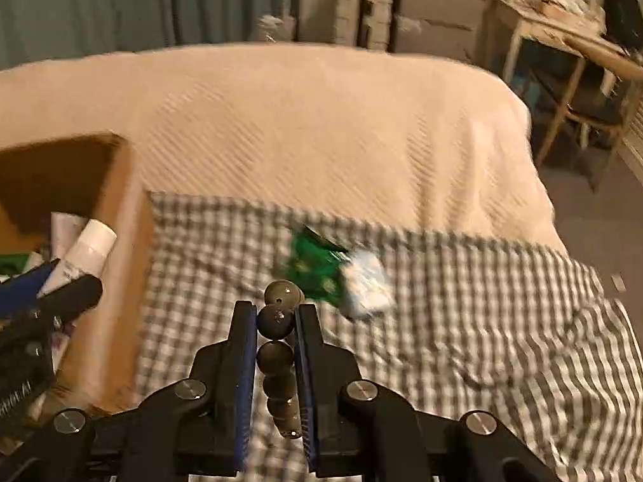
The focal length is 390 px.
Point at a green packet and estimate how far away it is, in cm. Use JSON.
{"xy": [314, 261], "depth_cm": 40.4}
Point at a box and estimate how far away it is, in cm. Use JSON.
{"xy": [0, 203], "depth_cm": 41.4}
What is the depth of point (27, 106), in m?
0.62
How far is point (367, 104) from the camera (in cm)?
57.1
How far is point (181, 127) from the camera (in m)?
0.55
